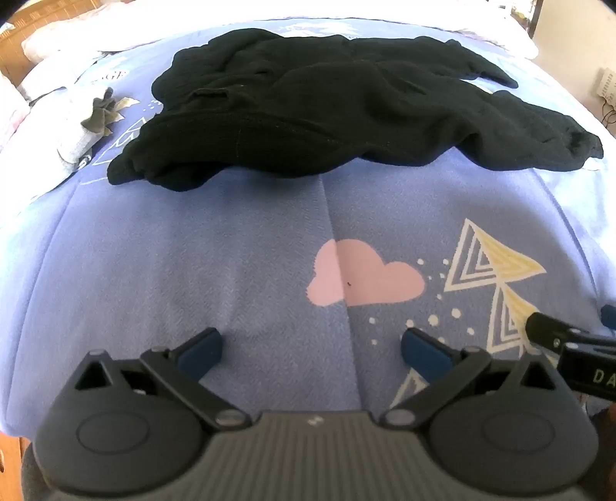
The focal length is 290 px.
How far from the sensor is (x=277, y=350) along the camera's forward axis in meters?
0.154

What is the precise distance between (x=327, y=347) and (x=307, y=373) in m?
0.018

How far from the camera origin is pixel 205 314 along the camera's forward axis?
0.535ft

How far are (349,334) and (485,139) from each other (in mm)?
239

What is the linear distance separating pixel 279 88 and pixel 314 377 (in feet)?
0.776

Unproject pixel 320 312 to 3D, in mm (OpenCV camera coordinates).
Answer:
(2, 26, 165)

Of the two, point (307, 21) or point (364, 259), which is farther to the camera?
point (307, 21)

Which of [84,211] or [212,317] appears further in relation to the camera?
[84,211]

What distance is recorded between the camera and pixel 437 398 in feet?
0.216

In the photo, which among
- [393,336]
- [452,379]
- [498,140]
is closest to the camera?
[452,379]

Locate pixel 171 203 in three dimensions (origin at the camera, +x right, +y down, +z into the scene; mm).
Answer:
(-118, -52, 210)

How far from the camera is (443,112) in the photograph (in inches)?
9.09

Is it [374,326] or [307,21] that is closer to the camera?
[374,326]

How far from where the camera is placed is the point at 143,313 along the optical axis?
16.0 cm

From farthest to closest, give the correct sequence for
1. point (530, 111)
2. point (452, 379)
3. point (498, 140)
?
point (530, 111), point (498, 140), point (452, 379)

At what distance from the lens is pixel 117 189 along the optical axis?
0.219 meters

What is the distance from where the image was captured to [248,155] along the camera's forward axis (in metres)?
0.188

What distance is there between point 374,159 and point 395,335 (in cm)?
15.0

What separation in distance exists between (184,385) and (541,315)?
0.663 ft

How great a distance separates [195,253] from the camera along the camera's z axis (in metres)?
0.186

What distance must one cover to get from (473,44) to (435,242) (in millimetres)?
781

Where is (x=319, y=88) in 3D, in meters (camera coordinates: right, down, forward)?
(0.003, -0.162, 0.223)

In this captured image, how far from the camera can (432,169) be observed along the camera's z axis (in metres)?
0.235
